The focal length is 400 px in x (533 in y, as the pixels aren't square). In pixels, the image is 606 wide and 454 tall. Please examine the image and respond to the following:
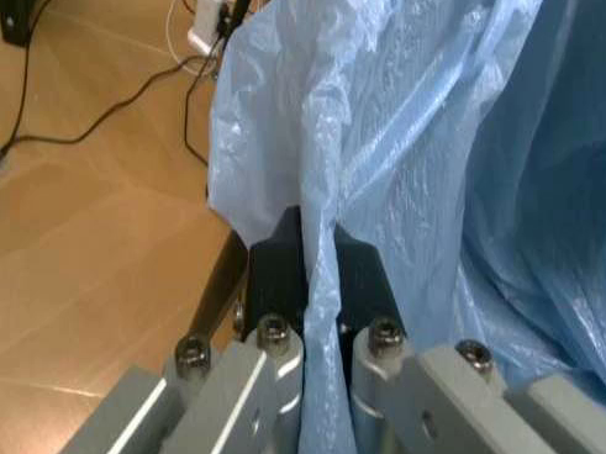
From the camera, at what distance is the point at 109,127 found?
100.5 cm

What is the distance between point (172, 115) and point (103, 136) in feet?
0.632

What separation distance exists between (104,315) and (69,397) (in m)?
0.140

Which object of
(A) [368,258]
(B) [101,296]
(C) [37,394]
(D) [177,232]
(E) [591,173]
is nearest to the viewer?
(A) [368,258]

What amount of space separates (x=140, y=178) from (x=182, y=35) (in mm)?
441

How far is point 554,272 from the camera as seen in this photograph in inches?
7.27

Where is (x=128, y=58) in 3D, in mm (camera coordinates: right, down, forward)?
(-502, -366, 1118)

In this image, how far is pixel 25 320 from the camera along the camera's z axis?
758 mm

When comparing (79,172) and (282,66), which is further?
(79,172)

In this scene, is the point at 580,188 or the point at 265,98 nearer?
the point at 265,98

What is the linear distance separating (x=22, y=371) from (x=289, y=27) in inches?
33.14

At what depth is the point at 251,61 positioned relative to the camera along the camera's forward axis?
0.442 feet

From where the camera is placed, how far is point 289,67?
0.414 feet

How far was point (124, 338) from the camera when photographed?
0.819 m

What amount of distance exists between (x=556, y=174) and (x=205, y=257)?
2.836ft

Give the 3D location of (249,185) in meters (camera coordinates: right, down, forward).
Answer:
(-0.019, -0.011, 0.141)

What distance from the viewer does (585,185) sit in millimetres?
174

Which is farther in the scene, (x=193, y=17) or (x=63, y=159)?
(x=193, y=17)

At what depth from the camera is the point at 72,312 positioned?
0.798 metres

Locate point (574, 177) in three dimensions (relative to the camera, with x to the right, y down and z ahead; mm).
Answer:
(114, -16, 175)

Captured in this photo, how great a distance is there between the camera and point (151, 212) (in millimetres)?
959

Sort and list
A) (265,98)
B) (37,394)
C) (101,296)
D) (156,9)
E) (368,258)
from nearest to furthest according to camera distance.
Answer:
(368,258), (265,98), (37,394), (101,296), (156,9)

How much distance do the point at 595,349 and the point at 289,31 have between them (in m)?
0.171
